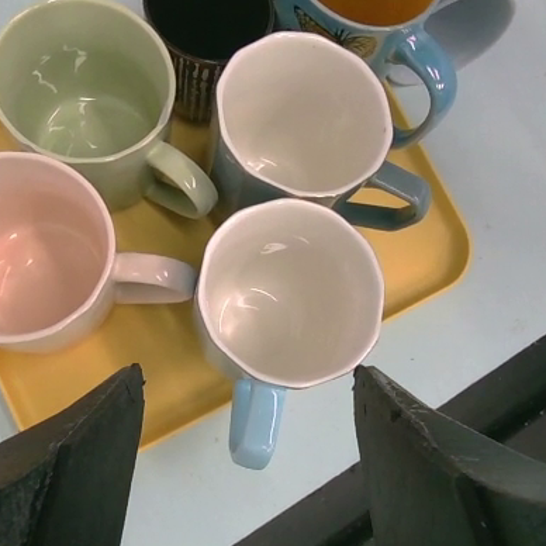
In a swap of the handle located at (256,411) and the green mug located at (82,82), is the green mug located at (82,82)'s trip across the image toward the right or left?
right
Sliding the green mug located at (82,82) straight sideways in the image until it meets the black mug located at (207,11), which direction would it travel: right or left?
right
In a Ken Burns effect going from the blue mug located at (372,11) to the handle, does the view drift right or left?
left
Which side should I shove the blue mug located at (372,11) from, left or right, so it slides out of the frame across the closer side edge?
left
